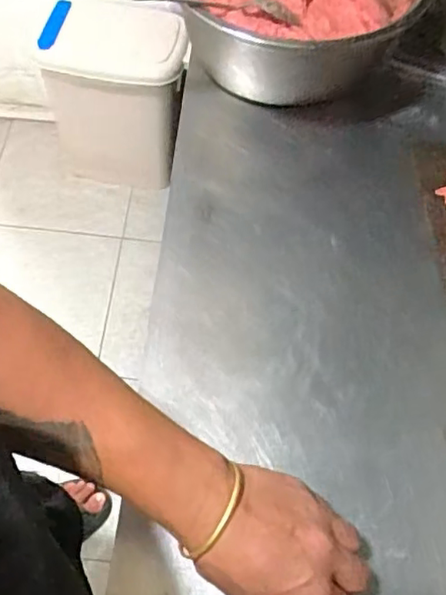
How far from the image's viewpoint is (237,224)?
0.644 m

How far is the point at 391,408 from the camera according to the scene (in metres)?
0.547

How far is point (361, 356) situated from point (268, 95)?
12.19 inches

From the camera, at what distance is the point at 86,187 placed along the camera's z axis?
1661 millimetres

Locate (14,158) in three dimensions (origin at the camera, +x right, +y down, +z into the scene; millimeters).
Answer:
(-606, -404, 1698)

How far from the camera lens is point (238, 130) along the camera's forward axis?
2.290 feet

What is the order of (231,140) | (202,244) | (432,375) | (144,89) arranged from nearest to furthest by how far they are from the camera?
(432,375), (202,244), (231,140), (144,89)

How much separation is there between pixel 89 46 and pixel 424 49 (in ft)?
2.742

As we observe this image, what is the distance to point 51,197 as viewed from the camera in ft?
5.507

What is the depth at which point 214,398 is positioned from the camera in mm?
529

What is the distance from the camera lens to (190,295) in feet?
1.925

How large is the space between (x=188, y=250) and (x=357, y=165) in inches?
8.83

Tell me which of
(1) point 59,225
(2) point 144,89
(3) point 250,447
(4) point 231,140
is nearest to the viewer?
(3) point 250,447

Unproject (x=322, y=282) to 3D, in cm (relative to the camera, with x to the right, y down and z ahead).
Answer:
(9.8, -1.5, 61.5)

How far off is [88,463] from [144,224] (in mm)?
1260

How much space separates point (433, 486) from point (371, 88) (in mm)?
451

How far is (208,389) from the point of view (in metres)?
0.532

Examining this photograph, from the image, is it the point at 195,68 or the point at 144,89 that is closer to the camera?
the point at 195,68

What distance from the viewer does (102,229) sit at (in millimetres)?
1596

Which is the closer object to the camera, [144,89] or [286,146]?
[286,146]

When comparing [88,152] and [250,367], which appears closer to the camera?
[250,367]

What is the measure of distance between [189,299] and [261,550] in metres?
0.265

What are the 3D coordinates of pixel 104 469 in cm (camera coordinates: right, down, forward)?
(-7.2, 10.4, 36.1)
